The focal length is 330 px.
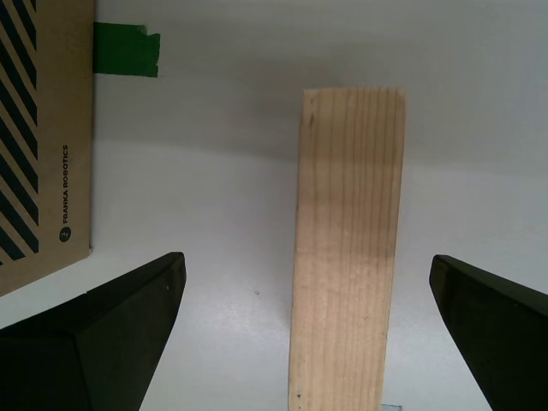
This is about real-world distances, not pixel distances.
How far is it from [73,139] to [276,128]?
0.364 feet

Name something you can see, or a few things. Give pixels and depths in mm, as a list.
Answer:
- block (347, 258): 112 mm

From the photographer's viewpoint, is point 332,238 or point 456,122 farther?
point 456,122

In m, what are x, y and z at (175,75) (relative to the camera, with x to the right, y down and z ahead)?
(-0.060, -0.075, 0.199)

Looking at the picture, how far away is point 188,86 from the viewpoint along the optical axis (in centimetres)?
19.9

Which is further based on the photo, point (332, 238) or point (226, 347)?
point (226, 347)

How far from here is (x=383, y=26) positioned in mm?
185

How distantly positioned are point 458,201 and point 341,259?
0.387ft

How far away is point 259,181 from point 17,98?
0.118m

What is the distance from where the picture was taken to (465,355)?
0.092 m

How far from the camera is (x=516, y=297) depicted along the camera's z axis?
76 mm

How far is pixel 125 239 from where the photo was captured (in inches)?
8.49

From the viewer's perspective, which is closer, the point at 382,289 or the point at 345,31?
the point at 382,289

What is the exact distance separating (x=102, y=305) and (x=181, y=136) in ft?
0.484

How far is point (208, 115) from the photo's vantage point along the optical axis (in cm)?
20.0

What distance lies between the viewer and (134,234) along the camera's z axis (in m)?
0.215

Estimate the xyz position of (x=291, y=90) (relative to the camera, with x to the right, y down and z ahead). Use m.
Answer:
(0.007, -0.065, 0.194)

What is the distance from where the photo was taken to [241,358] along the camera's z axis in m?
0.218
